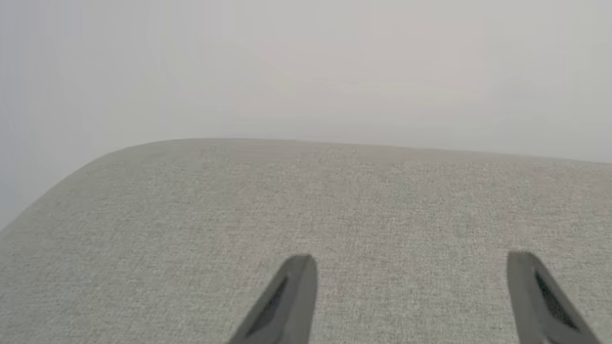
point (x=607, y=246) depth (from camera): 9.7in.
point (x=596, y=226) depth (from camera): 10.4in.
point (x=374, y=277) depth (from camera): 10.4in.
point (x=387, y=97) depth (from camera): 22.0in.
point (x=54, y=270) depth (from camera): 12.8in.
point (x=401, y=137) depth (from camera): 22.8in.
